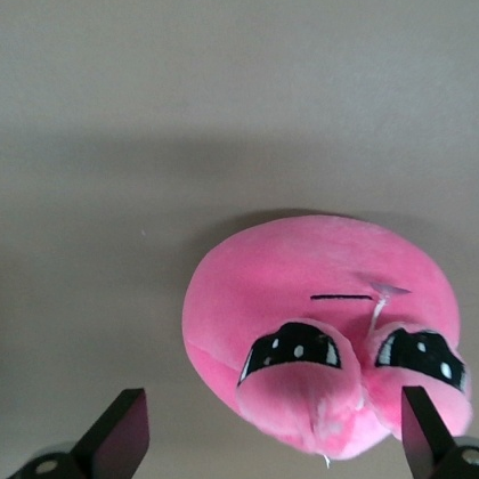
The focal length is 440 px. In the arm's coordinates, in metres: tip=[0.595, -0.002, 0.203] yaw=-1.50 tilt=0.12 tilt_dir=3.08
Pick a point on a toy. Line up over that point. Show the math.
Toy: pixel (315, 314)
Spot straight below the gripper: (280, 347)
Error right in the image ≈ 0.017 m
Error up in the image ≈ 0.002 m
Image right, in the arm's axes = (cos(yaw), sin(yaw)) = (cos(-1.50), sin(-1.50)) = (0.071, -0.997)
Image up, in the arm's axes = (-sin(yaw), cos(yaw)) = (0.997, 0.071)
Move = error right × image right + error up × image up = 0.017 × (0.071, -0.997) + 0.002 × (0.997, 0.071) = (0.003, -0.017) m
New position = tip + move = (0.595, -0.002) + (0.003, -0.017) = (0.598, -0.019) m
Distance to move = √(0.003² + (-0.017)²) = 0.017 m
Lined up before the move (within 0.02 m)? 0.017 < 0.02, so yes
